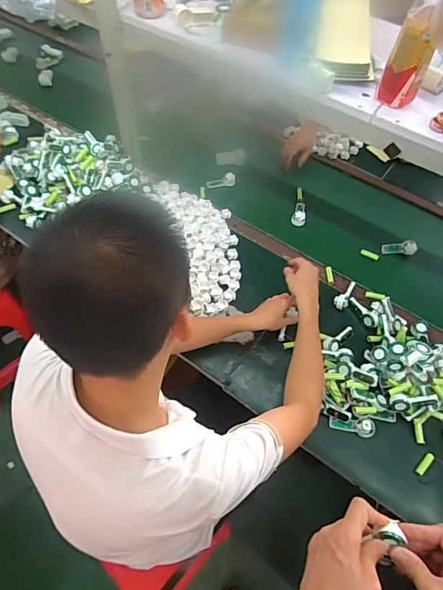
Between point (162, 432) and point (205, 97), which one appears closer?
point (162, 432)

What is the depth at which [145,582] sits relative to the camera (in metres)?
0.992

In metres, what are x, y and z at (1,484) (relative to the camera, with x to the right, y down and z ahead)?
(-0.786, 0.676, 1.453)

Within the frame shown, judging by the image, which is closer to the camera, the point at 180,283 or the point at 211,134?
the point at 180,283

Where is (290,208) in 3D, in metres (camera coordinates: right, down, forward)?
(0.220, -0.275, 1.262)

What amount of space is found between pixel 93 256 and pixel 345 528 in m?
0.410

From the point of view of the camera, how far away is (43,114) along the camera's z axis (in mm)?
1495

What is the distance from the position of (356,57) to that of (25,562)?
5.823 feet

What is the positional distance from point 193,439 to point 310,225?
0.803 meters

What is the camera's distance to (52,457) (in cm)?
56.5

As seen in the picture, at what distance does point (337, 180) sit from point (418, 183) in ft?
0.882

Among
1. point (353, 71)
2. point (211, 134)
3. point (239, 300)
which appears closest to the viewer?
point (353, 71)

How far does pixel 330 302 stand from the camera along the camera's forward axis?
103.3 cm

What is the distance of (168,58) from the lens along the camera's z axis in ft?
3.763

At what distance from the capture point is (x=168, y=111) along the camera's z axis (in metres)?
1.244

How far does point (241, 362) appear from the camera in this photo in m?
0.958

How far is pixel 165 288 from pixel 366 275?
0.882m

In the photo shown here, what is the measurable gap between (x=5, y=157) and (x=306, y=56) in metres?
0.972

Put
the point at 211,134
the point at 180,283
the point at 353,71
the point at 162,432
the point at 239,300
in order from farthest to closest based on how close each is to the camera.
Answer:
the point at 211,134
the point at 239,300
the point at 353,71
the point at 162,432
the point at 180,283

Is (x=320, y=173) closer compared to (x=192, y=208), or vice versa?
(x=192, y=208)

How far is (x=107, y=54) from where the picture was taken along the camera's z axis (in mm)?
1032

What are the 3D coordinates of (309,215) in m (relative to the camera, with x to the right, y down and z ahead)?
(0.267, -0.243, 1.207)

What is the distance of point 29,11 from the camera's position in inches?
43.03
